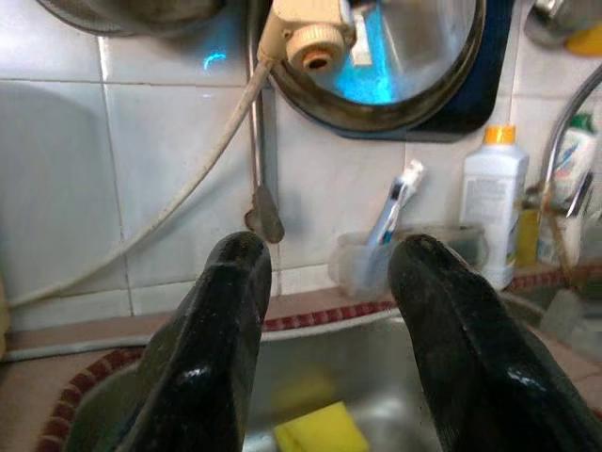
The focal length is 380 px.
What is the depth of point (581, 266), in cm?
64.6
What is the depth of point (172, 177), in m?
0.453
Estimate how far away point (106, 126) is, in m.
0.420
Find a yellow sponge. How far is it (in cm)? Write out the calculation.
Pixel: (324, 430)
Edges: (277, 427), (356, 427)
Apparent size = 356 - 277 = 79 px
Physical size ≈ 9.7 cm
Distance from the camera = focal length * physical size / apparent size = 380 * 9.7 / 79 = 46.7 cm
